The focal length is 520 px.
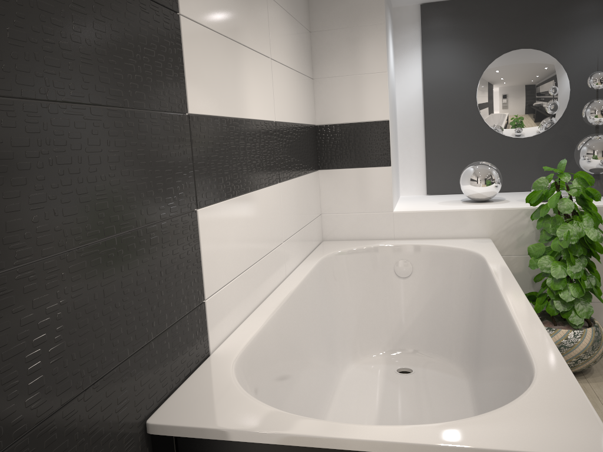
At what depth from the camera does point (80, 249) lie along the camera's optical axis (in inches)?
40.5

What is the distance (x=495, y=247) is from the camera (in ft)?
9.25

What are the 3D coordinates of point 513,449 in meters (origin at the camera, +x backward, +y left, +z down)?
(-1.03, -0.42, 0.47)

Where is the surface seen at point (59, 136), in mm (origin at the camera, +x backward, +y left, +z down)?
(-980, 455, -136)

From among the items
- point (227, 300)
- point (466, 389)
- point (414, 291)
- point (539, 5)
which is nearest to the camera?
point (227, 300)

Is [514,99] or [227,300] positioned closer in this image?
[227,300]

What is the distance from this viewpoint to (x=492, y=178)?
3256mm

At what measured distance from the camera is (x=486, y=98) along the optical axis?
3729 mm

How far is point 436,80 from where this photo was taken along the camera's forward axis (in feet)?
12.5

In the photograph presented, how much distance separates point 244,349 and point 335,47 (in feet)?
6.89

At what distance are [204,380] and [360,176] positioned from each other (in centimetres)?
202

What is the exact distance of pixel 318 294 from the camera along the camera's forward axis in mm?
2654

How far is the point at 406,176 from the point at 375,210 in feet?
2.87

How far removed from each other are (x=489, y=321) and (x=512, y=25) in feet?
7.67

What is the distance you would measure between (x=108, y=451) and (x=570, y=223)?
95.7 inches

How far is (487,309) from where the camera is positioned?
2.36 m

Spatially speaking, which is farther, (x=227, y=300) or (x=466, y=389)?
(x=466, y=389)

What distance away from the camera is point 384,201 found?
3.21m

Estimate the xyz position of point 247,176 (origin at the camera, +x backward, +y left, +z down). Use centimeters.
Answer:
(-198, 21, -12)

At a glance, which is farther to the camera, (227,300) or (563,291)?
(563,291)

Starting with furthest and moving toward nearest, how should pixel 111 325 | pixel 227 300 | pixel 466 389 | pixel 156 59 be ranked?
pixel 466 389, pixel 227 300, pixel 156 59, pixel 111 325

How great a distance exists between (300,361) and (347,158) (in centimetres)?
143

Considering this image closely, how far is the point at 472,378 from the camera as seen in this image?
8.61ft
